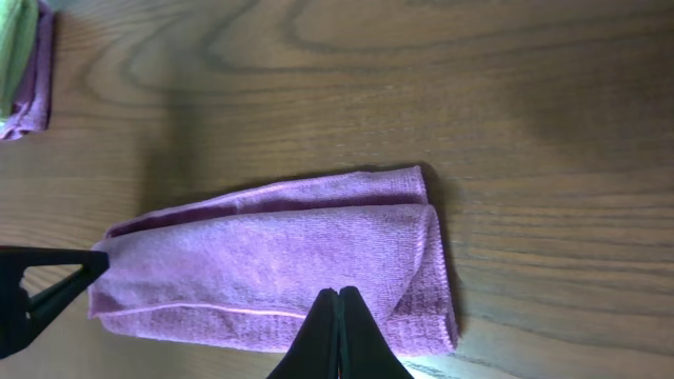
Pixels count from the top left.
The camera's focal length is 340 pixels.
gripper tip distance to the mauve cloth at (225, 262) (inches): 7
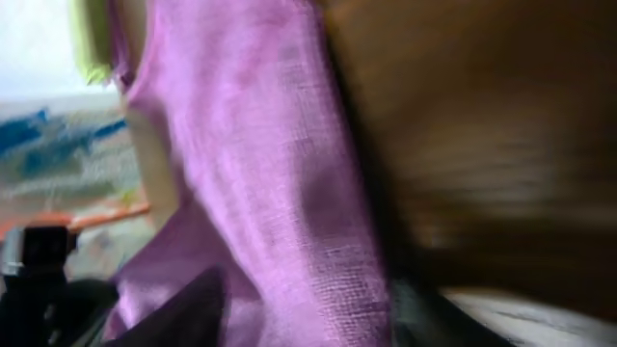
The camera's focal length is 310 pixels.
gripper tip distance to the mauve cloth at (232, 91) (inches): 4
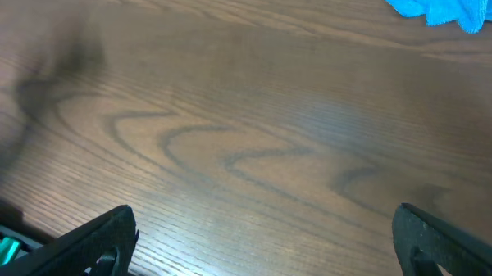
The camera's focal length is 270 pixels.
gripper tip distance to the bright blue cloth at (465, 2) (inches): 17
